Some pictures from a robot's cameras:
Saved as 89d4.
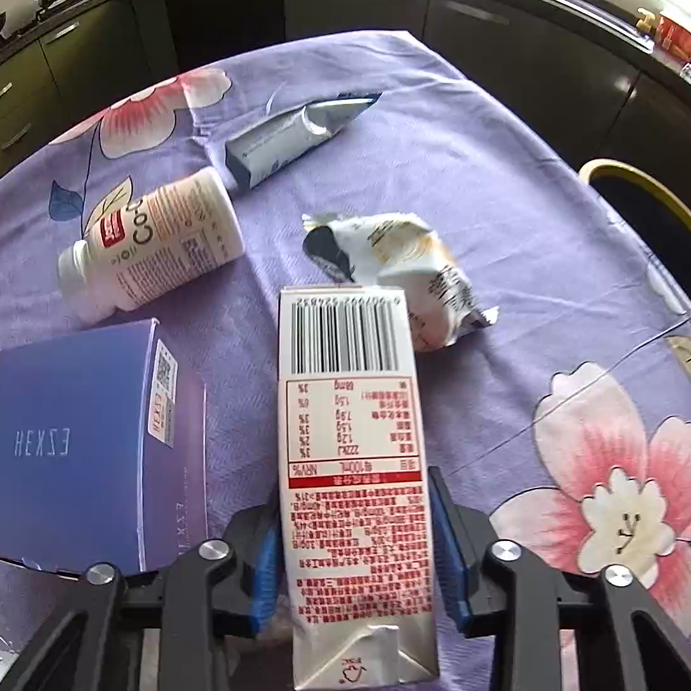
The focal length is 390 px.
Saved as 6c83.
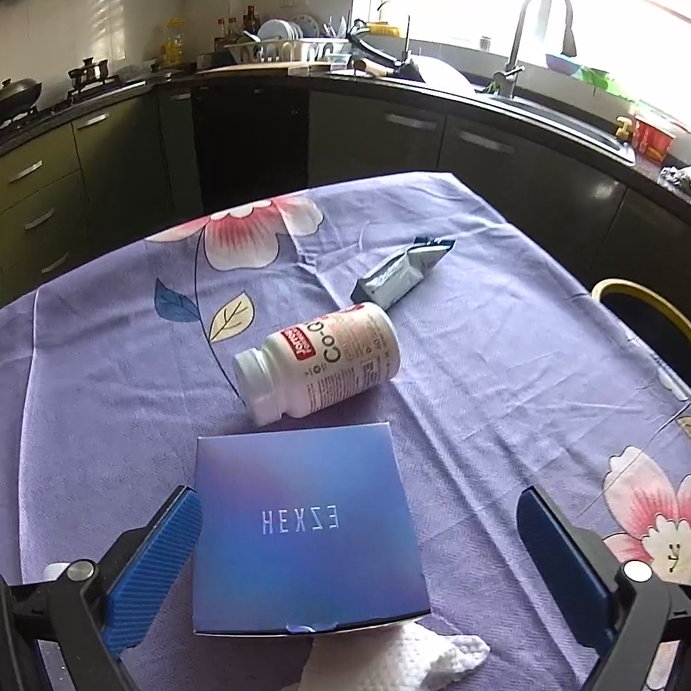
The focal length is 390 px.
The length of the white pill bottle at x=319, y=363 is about 3.4 inches.
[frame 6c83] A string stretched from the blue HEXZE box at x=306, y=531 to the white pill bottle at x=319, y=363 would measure 3.5 inches.
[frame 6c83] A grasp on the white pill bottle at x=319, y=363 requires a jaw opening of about 1.8 inches.
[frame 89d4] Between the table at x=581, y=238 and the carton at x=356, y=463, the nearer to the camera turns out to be the carton.
